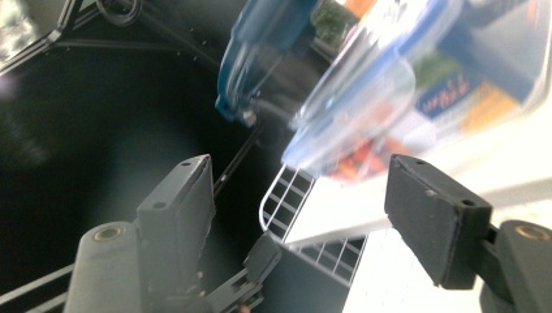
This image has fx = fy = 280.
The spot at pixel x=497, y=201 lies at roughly 12.2 cm from the camera.
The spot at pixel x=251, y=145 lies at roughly 150.2 cm from the camera.
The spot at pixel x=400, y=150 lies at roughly 17.7 cm from the camera.
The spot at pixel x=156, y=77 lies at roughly 147.3 cm from the camera.
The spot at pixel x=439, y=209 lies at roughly 7.5 cm from the camera.
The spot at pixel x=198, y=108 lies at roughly 151.7 cm from the camera.
